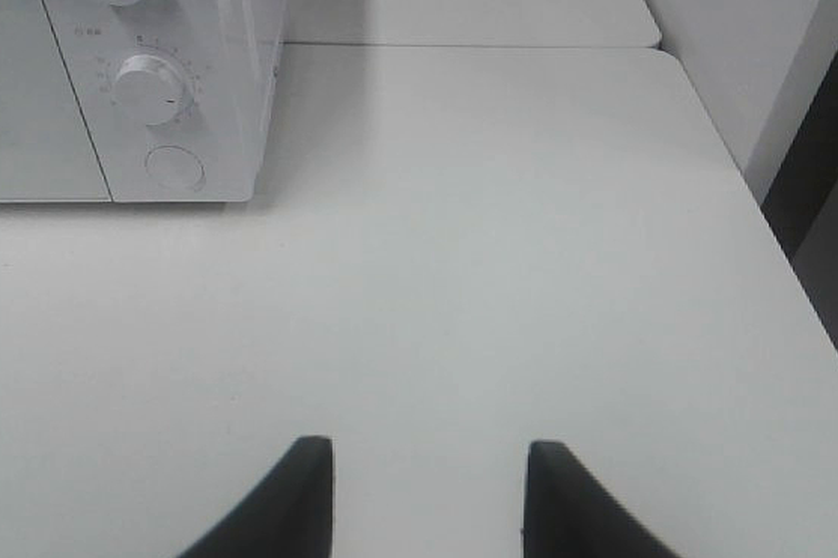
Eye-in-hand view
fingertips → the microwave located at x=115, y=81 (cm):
38.7
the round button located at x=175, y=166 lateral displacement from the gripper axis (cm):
16.1 to the left
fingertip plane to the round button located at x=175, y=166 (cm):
39.1
